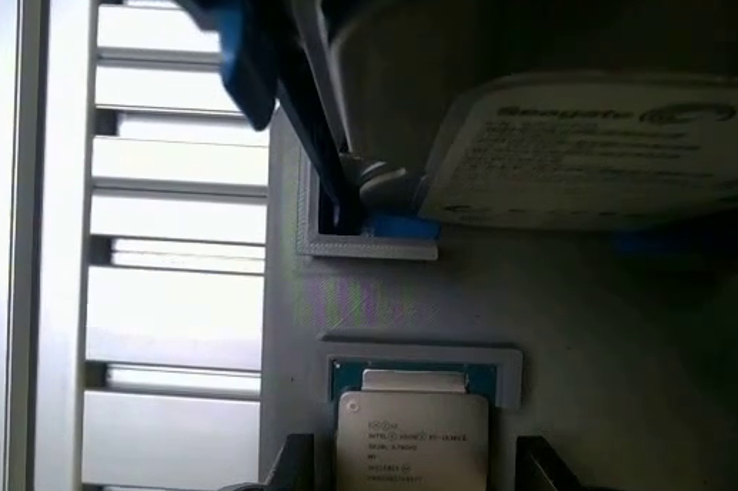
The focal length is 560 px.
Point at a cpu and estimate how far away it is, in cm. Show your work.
Location: (413, 460)
Opposite edges: (336, 454), (489, 458)
Size in the image = √((489 - 336)² + (458 - 454)²) = 153 px
True size ≈ 4.1 cm
Distance from the camera = focal length · true size / size in the image = 560 · 4.1 / 153 = 15.0 cm
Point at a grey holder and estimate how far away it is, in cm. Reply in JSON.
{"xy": [386, 303], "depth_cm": 16.4}
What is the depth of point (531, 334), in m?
0.164
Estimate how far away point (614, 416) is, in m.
0.165
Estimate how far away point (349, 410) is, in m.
0.151
